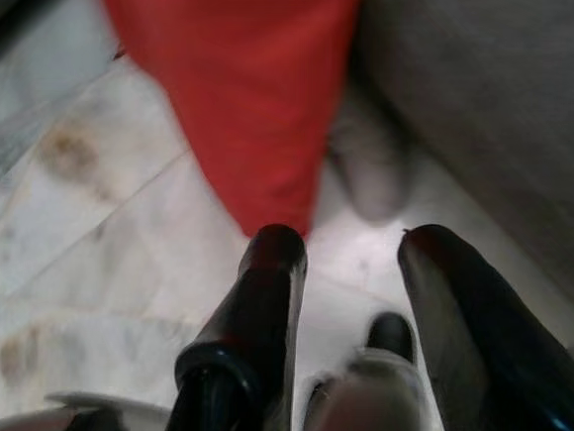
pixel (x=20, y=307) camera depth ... 31.9 in
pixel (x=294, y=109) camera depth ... 11.7 in
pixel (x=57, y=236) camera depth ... 32.0 in
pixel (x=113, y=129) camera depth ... 32.4 in
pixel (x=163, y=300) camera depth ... 28.3 in
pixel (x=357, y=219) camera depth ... 25.7 in
